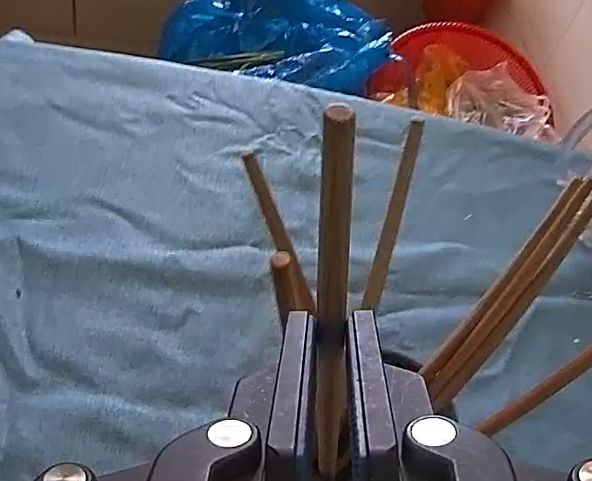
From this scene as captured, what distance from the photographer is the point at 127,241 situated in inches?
14.62

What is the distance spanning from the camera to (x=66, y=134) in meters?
0.409

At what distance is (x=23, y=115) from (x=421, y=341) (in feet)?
1.217

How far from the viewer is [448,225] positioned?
0.452 meters

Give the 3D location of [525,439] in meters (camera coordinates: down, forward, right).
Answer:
(0.150, 0.351, 0.165)

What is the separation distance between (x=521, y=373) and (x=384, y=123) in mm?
265

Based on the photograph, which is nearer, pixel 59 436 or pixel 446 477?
pixel 446 477

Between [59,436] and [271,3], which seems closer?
[59,436]

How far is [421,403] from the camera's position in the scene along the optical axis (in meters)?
0.092

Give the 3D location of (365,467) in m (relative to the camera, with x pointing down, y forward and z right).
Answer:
(0.036, 0.079, 0.010)

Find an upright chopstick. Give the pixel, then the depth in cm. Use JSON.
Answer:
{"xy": [336, 218], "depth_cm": 13.6}

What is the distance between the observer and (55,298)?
33.4cm

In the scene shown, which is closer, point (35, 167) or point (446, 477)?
point (446, 477)

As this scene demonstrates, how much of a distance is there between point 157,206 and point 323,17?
1.556ft

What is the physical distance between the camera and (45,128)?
408 mm

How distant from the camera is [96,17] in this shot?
1379 mm

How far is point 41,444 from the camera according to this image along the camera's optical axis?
0.279m

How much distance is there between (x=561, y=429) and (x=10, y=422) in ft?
1.264
